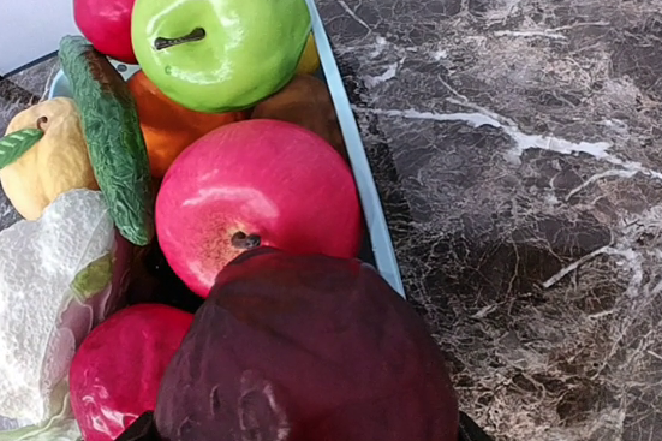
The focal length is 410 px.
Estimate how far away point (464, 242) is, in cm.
20.3
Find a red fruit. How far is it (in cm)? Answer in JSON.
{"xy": [260, 182], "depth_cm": 12.5}
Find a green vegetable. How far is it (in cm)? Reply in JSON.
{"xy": [100, 89], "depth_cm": 16.9}
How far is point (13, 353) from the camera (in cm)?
12.1
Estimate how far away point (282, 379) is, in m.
0.071
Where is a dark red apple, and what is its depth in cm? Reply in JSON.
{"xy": [120, 362], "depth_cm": 12.0}
